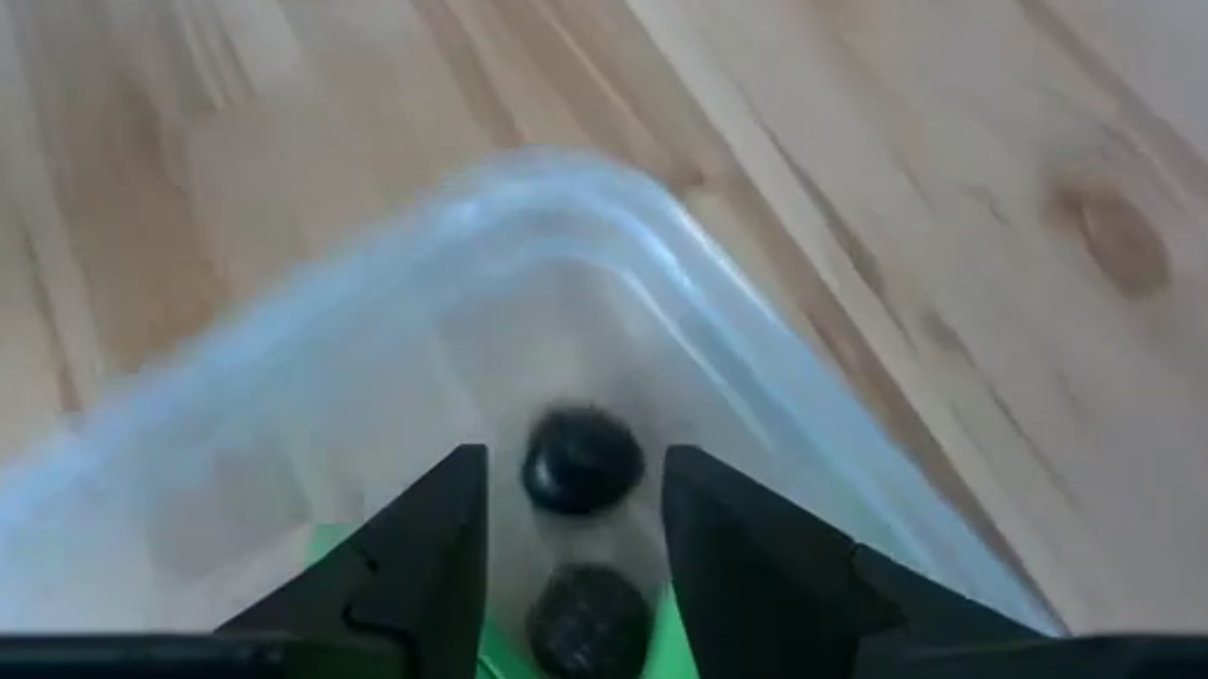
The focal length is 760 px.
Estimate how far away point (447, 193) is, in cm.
20.2
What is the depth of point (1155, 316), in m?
0.173
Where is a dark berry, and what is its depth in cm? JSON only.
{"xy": [581, 461], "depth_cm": 16.3}
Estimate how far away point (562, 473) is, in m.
0.164
